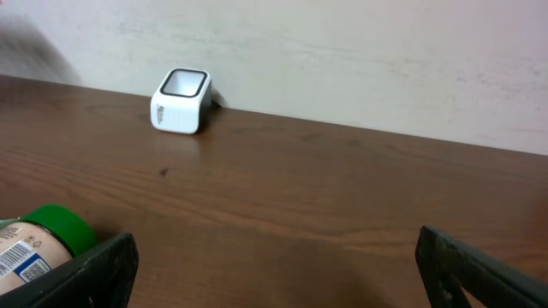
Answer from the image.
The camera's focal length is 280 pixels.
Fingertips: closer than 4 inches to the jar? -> No.
